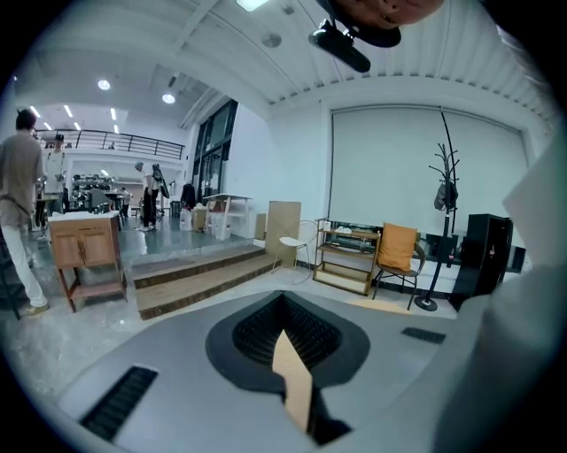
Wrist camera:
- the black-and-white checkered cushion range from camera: No black-and-white checkered cushion visible.
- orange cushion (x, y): (397, 252)
